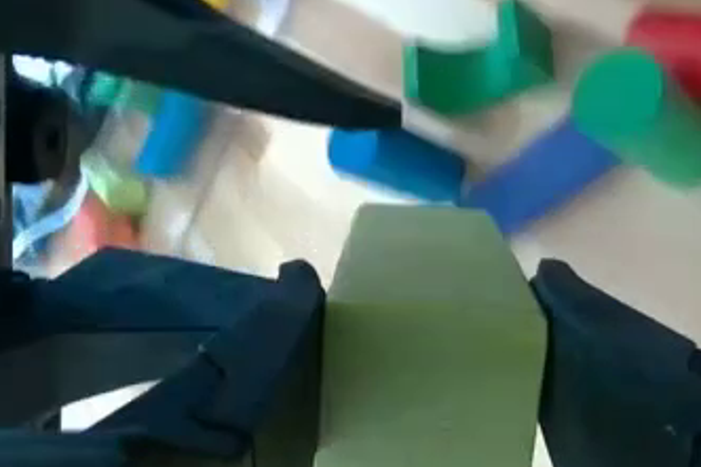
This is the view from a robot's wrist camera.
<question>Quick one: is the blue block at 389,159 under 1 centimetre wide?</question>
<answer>no</answer>
